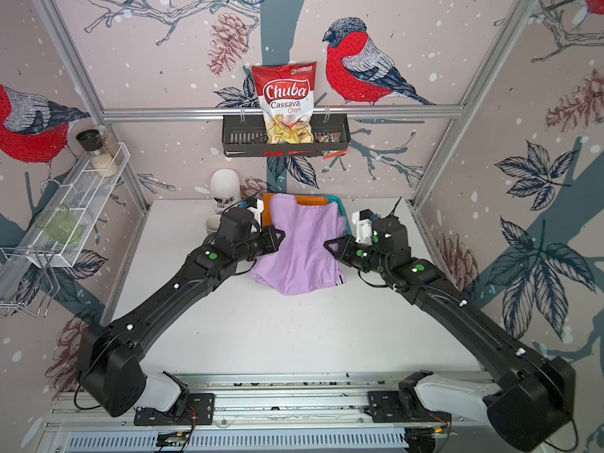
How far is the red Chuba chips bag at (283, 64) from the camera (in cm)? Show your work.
Actual span ≈ 18.0 cm
Opposite edges: (251, 66), (315, 61)
Span in pixels = √((315 - 251)² + (66 - 61)²) = 64 px
Focal length ≈ 290 px
Depth = focal length · actual span / span in pixels = 290 · 18.0 / 64 = 81.6 cm
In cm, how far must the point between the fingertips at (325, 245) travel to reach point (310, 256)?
5.4
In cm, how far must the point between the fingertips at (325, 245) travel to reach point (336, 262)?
6.2
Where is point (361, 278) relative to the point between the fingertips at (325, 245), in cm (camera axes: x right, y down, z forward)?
6.0, 7.2, -11.2
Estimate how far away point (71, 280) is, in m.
0.843
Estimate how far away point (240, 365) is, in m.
0.837
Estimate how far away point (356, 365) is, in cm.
83.7
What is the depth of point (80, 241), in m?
0.710
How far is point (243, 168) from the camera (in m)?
1.164
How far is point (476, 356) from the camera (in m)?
0.464
